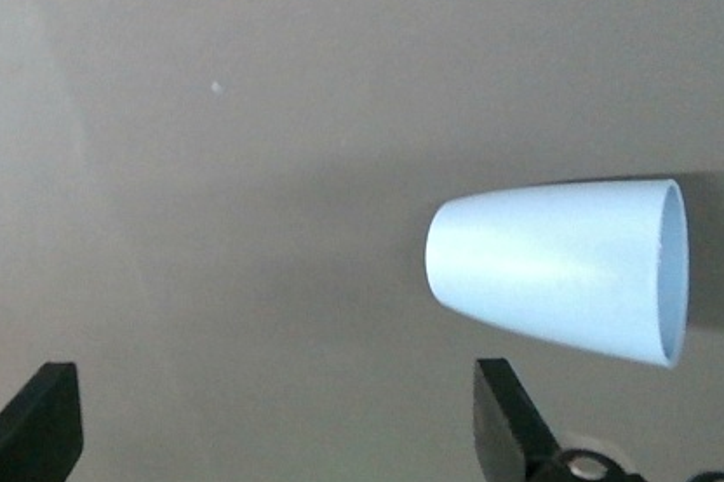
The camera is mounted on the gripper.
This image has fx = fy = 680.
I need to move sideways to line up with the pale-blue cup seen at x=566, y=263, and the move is 11.1 cm to the right.
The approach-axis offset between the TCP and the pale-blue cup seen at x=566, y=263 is 11.4 cm.
